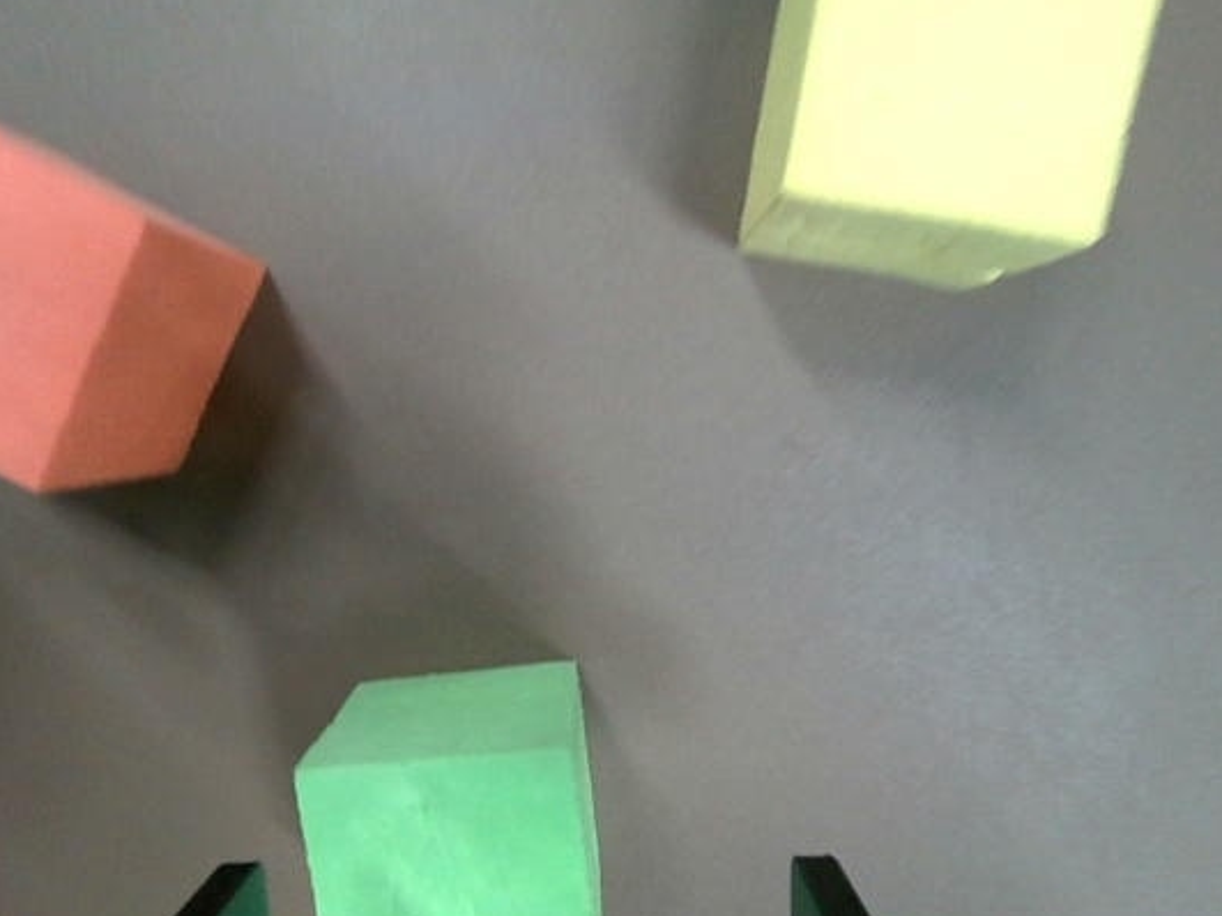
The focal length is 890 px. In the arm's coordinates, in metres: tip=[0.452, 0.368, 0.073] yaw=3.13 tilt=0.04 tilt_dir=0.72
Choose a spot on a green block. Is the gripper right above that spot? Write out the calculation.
Green block: pixel (452, 878)
Going straight down, the gripper lands at: (539, 822)
Offset right in the picture: about -0.019 m
Offset up in the picture: about -0.012 m
Picture right, in the arm's axes = (cos(yaw), sin(yaw)) = (cos(3.13), sin(3.13)) = (-1.000, 0.012)
Picture up, in the arm's axes = (-sin(yaw), cos(yaw)) = (-0.012, -1.000)
Move = offset right * picture right + offset up * picture up = -0.019 * (-1.000, 0.012) + (-0.012) * (-0.012, -1.000) = (0.019, 0.012) m
Target = tip + move = (0.452, 0.368) + (0.019, 0.012) = (0.471, 0.380) m
Length of the move = sqrt(0.019^2 + 0.012^2) = 0.022 m
Lined up (within 0.02 m)? 0.022 >= 0.02, so no
